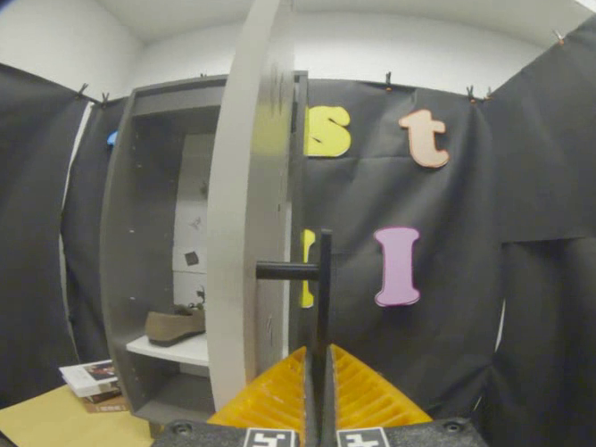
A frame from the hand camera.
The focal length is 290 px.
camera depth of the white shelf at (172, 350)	513 millimetres
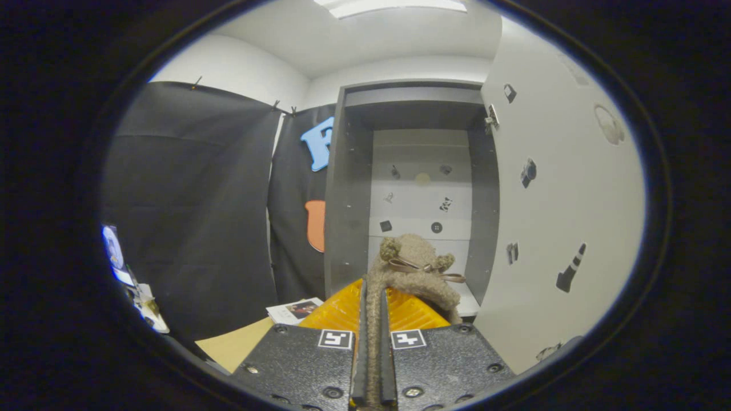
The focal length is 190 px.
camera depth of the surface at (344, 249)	449 millimetres
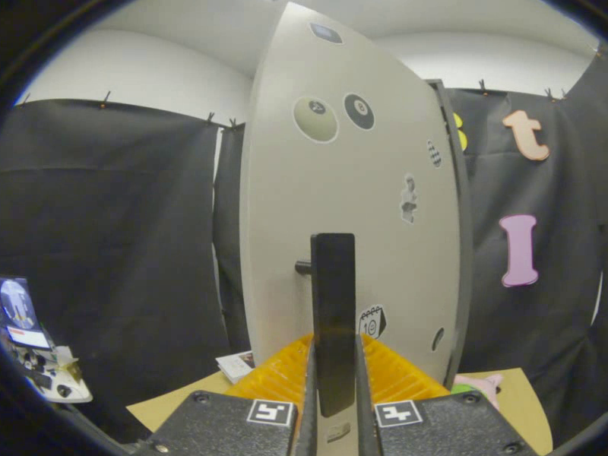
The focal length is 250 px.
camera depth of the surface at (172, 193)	1058 millimetres
